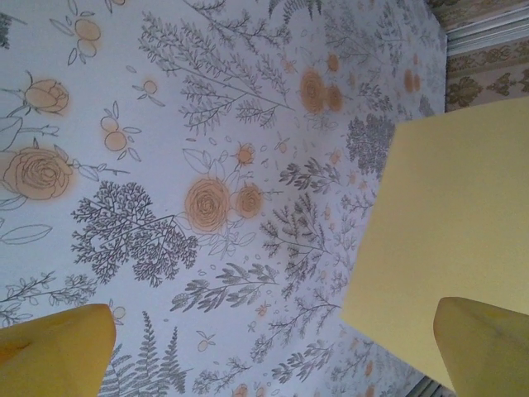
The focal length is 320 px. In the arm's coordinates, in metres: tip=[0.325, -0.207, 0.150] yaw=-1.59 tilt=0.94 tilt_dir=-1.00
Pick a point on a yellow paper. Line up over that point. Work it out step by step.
Yellow paper: pixel (447, 235)
Going straight down, the gripper lands at: (98, 264)
Error right in the picture ~ 0.173 m
Error up in the picture ~ 0.009 m
Picture right, in the arm's axes = (cos(yaw), sin(yaw)) = (cos(-1.59), sin(-1.59)) = (-0.019, -1.000)
Picture up, in the arm's axes = (-sin(yaw), cos(yaw)) = (1.000, -0.019)
Move = error right * picture right + error up * picture up = 0.173 * (-0.019, -1.000) + 0.009 * (1.000, -0.019) = (0.006, -0.173) m
Goal = tip + move = (0.325, -0.207) + (0.006, -0.173) = (0.331, -0.380) m
Length of the move = sqrt(0.006**2 + (-0.173)**2) = 0.173 m
Lined up before the move (within 0.02 m)? 0.173 >= 0.02, so no
